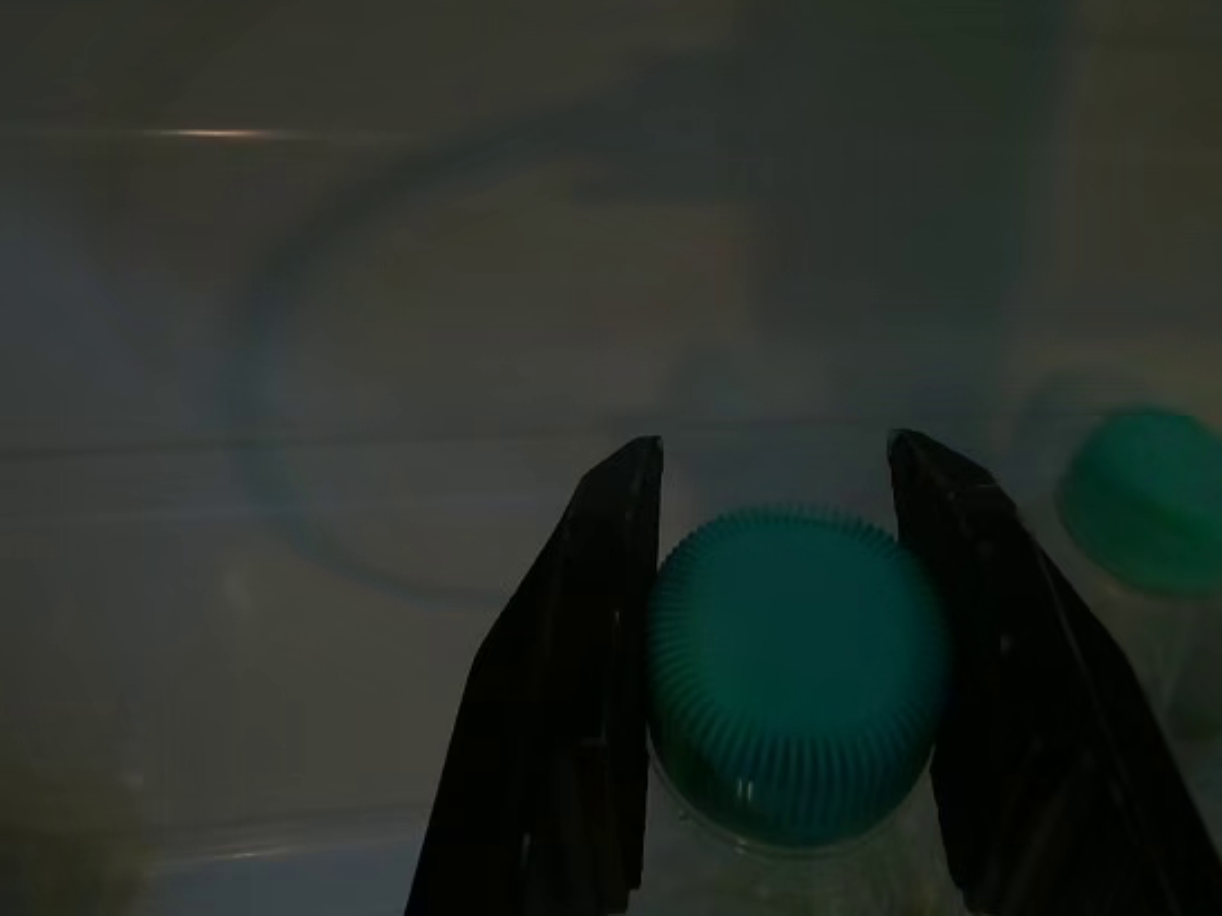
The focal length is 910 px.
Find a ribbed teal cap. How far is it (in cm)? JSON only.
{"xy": [796, 624], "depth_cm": 7.8}
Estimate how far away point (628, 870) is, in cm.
7.6
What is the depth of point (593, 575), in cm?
7.7
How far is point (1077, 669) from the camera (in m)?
0.070
